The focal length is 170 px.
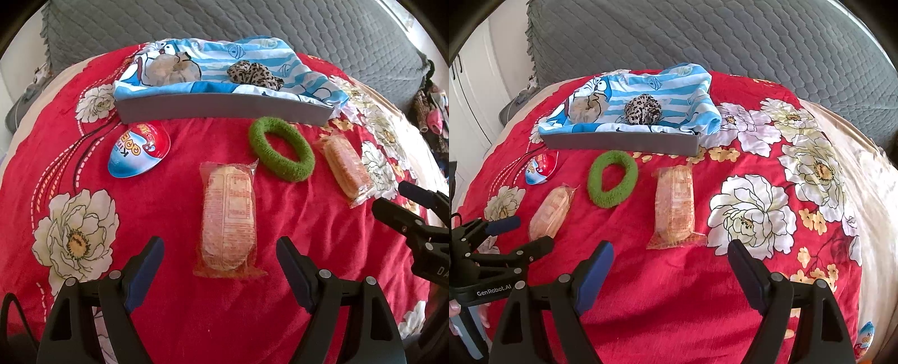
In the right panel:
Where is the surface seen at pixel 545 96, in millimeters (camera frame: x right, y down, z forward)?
(-482, -377, 438)

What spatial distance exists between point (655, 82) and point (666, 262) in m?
0.365

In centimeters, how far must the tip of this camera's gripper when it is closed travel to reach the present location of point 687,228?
2.7

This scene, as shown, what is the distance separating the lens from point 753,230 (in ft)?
0.534

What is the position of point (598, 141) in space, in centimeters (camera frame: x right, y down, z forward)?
(-11.4, -8.4, 24.1)

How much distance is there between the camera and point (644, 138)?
222 millimetres

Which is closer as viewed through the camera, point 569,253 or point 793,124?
point 569,253

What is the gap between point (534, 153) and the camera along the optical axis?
271mm

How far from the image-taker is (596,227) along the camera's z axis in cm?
18.1

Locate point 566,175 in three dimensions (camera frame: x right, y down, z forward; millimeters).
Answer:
(-165, -32, 231)

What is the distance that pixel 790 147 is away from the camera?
233 millimetres

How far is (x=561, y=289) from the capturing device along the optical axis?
0.198 feet

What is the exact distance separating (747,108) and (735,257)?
0.309m

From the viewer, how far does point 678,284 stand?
14.6cm

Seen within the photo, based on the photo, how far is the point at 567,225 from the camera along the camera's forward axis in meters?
0.182

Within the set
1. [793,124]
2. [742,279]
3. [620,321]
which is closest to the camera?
[742,279]

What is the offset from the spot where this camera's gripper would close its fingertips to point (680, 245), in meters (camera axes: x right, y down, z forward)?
(0.006, 0.010, 0.027)

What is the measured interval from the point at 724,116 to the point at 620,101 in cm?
22.9

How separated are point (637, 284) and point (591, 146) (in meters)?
0.222

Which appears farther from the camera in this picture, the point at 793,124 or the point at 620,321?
the point at 793,124

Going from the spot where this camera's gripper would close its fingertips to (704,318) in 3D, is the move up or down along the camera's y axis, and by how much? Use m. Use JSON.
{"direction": "down", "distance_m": 0.068}

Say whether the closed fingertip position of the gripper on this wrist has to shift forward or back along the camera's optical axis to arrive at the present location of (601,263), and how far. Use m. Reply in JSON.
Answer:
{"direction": "back", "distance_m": 0.039}

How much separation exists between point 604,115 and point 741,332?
1.305ft

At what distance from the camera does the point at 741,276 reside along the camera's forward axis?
86 millimetres

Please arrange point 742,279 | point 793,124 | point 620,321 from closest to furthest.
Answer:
point 742,279 < point 620,321 < point 793,124

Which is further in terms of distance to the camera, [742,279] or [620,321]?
[620,321]

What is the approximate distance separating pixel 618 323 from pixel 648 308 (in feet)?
0.108
